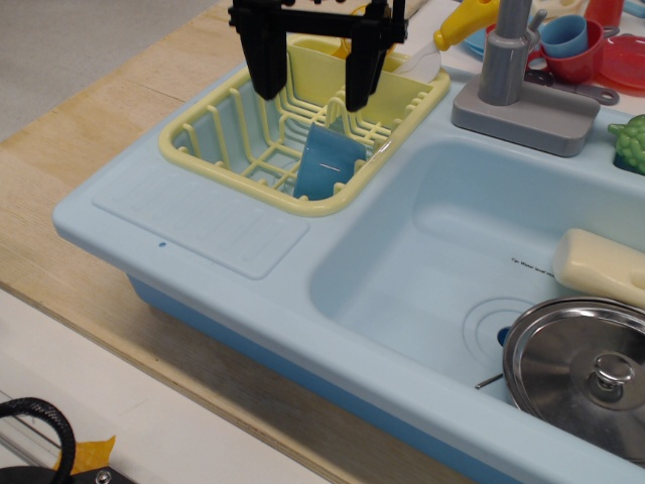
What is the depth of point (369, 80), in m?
0.331
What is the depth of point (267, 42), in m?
0.349
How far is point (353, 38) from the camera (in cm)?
32.0
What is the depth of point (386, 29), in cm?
32.0
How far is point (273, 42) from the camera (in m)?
0.361
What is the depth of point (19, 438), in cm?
25.9
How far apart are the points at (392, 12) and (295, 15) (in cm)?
5.5
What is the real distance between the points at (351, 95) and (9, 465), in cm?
24.2
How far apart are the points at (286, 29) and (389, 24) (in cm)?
5.9
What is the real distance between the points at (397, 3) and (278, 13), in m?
0.068
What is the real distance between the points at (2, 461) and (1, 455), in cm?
0.3
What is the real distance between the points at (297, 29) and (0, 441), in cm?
24.9
